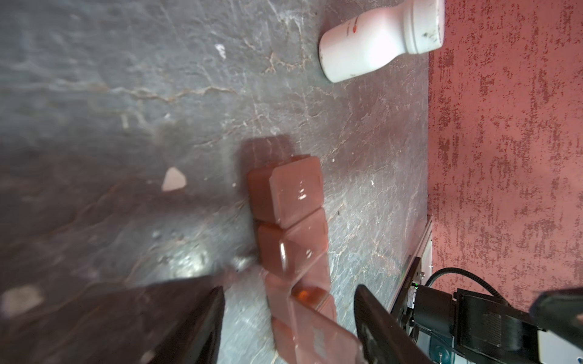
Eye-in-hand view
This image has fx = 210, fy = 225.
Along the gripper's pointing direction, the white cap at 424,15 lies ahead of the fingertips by 7 centimeters.
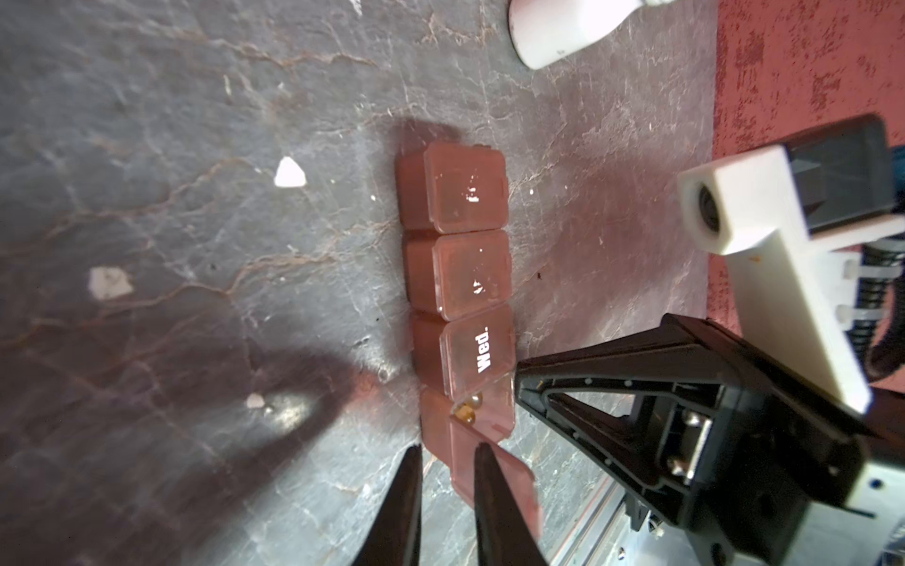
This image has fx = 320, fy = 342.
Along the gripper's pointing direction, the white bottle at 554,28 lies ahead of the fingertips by 12 centimeters.
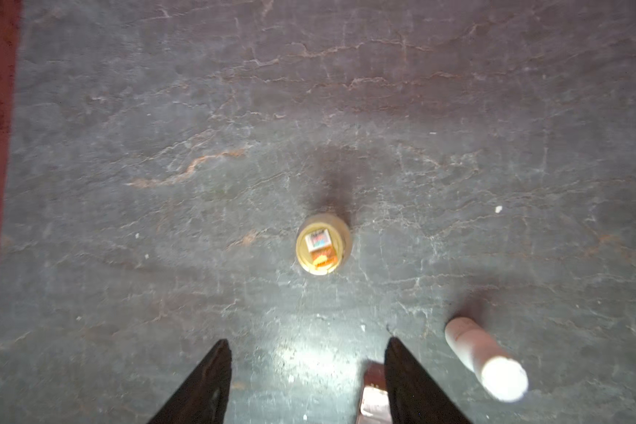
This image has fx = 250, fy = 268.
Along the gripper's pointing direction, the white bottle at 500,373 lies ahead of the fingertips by 5 centimeters.
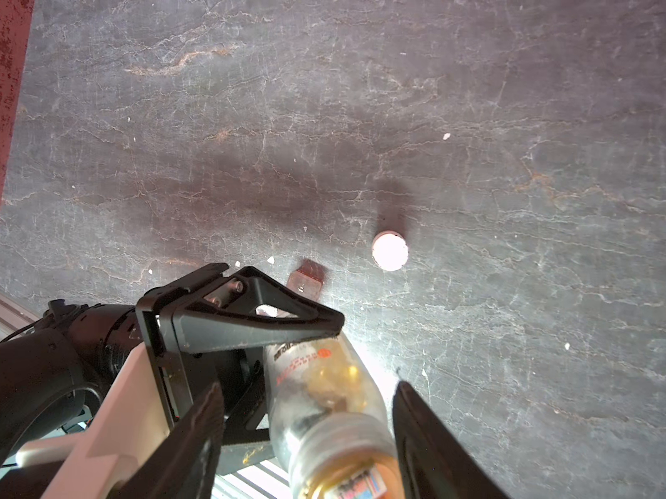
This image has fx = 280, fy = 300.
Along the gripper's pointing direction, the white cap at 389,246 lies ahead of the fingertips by 16 centimeters.
